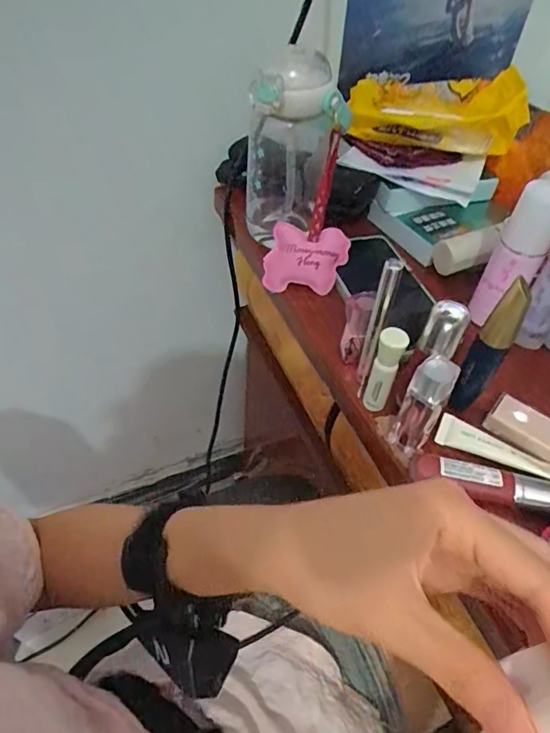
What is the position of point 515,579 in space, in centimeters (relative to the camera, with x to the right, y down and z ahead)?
(8.2, 7.2, 16.3)

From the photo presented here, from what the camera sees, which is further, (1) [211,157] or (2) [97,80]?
(1) [211,157]

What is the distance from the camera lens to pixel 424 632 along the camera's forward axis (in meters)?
0.160

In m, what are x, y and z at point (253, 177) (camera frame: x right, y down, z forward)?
(-0.020, -0.174, 0.440)

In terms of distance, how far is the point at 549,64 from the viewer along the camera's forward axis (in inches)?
26.33

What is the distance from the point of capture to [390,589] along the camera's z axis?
17.0 centimetres

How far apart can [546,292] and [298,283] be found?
0.690 ft

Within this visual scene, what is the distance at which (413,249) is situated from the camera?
19.48 inches

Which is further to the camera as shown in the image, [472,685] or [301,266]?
[301,266]

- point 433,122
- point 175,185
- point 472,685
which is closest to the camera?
point 472,685

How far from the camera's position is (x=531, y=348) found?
42.4 cm

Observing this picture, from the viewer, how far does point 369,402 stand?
0.361 m

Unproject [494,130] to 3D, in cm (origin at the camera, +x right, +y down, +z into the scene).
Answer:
(22.7, -24.5, 49.7)

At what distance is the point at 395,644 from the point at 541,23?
768 mm

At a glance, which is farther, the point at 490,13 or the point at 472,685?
the point at 490,13

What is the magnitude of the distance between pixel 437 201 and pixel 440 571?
0.417 meters

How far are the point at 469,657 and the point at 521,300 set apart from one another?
0.697 feet

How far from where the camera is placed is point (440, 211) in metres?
0.517

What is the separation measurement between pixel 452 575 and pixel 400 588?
0.055 meters

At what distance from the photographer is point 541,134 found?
534mm

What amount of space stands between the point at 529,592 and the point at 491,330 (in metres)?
0.188

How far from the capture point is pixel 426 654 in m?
0.158

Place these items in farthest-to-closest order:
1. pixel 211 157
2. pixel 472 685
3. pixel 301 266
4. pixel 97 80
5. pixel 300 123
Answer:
1. pixel 211 157
2. pixel 301 266
3. pixel 300 123
4. pixel 97 80
5. pixel 472 685
